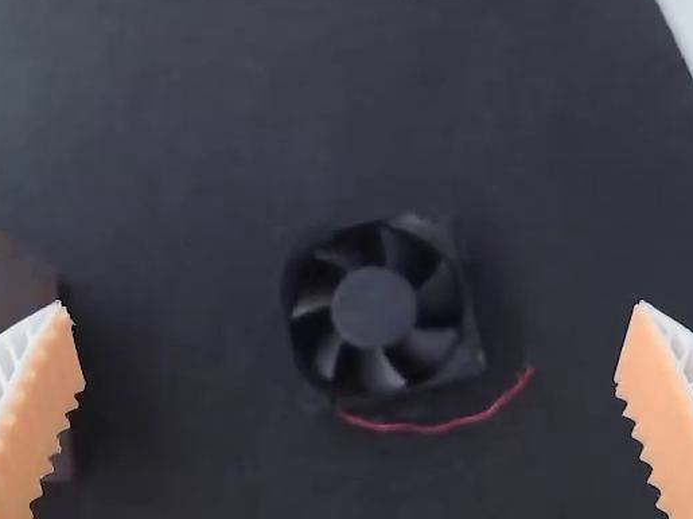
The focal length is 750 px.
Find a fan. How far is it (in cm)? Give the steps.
Location: (377, 303)
Edge pixels: (289, 331), (466, 287)
Size in the image = √((466 − 289)² + (331 − 287)²) = 182 px
Actual size ≈ 9.1 cm
Depth = focal length × actual size ÷ size in the image = 750 × 9.1 ÷ 182 = 37.5 cm
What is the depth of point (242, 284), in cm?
40.9
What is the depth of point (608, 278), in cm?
38.6
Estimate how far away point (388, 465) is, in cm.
36.0
